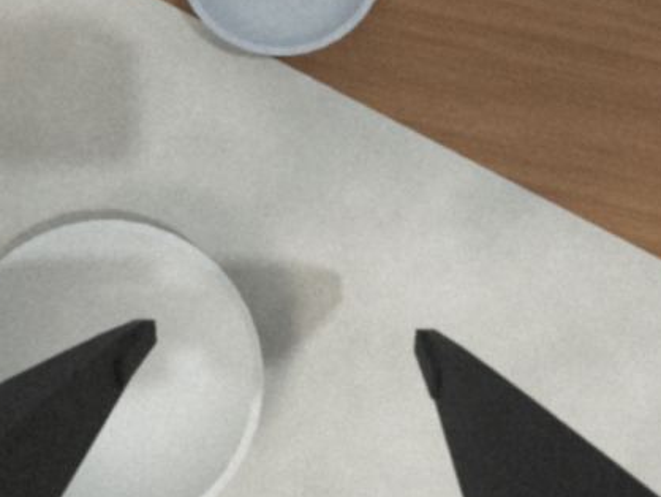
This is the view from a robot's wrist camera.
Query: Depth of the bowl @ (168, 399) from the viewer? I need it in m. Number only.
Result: 0.180
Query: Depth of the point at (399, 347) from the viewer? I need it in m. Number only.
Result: 0.191
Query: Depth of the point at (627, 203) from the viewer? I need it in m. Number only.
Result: 0.202
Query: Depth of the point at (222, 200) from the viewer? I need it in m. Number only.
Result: 0.193
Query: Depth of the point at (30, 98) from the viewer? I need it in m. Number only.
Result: 0.193
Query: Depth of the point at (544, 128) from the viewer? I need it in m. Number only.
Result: 0.204
